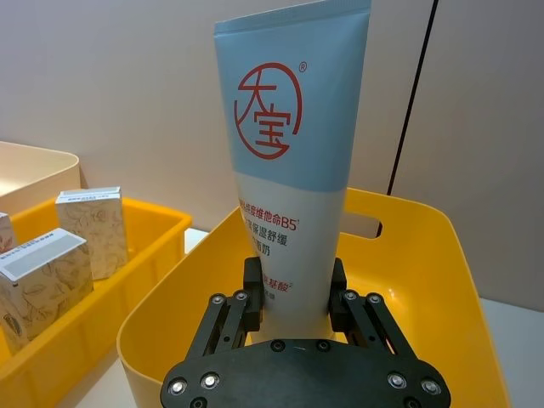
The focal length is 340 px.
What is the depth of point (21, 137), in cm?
54.6
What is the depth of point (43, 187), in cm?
44.2
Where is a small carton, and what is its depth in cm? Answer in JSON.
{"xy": [89, 212], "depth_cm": 34.6}
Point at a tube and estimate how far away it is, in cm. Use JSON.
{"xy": [290, 63], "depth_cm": 11.5}
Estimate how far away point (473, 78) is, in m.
0.328
